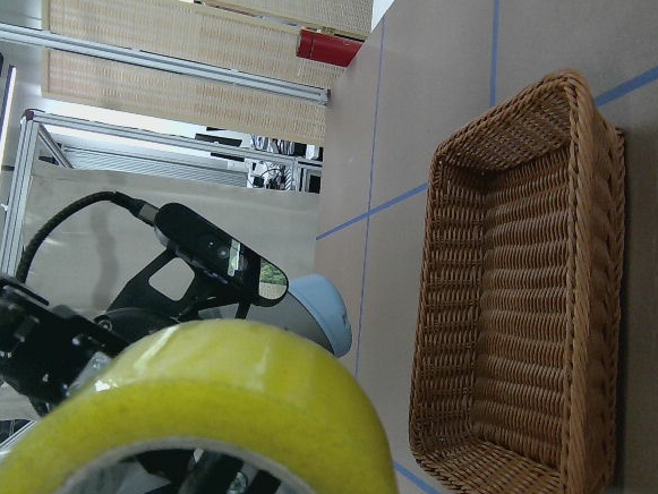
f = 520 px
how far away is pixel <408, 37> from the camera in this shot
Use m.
0.899
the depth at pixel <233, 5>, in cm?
173.6
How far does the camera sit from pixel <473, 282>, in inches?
22.3
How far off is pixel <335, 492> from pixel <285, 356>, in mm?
38
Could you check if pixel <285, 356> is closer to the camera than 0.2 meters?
yes
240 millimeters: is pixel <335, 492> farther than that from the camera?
no
